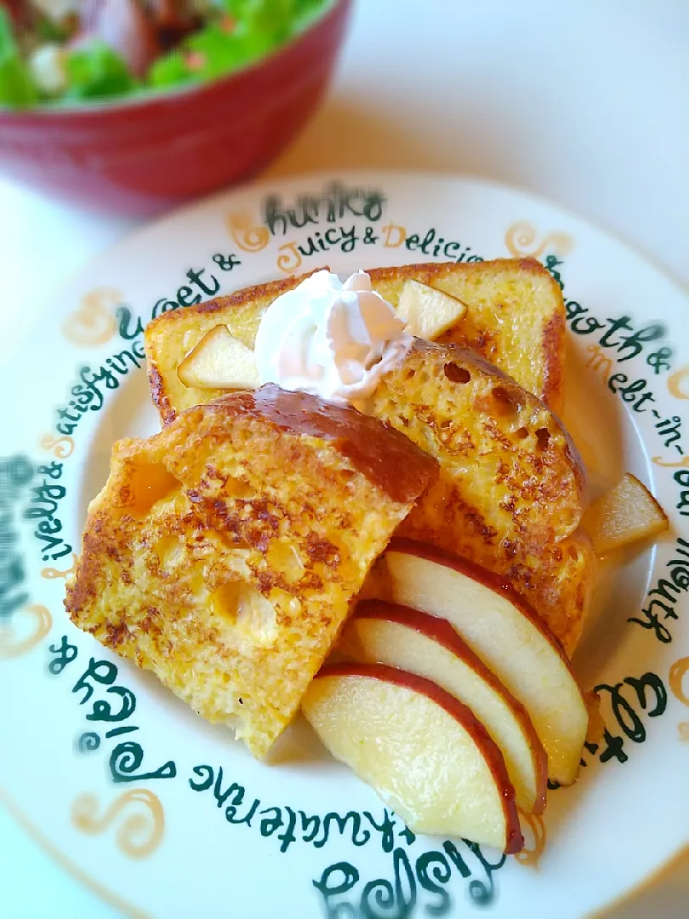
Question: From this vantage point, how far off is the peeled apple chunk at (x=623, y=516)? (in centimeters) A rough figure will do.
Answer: roughly 28 centimetres

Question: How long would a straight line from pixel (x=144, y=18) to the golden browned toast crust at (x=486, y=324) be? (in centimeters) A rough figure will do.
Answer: roughly 15 centimetres

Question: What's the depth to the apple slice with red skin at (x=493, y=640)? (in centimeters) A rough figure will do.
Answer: roughly 25 centimetres

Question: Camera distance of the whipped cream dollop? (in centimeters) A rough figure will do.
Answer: roughly 28 centimetres

